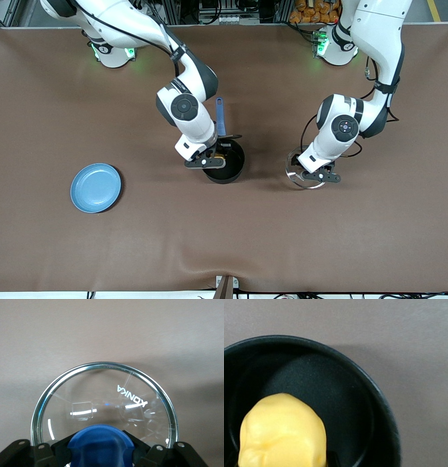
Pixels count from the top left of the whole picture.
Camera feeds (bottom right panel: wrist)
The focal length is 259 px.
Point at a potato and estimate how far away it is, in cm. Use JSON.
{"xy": [283, 457], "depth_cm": 13.2}
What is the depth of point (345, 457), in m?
0.244
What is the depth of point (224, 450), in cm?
24.4
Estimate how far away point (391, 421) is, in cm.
18.0
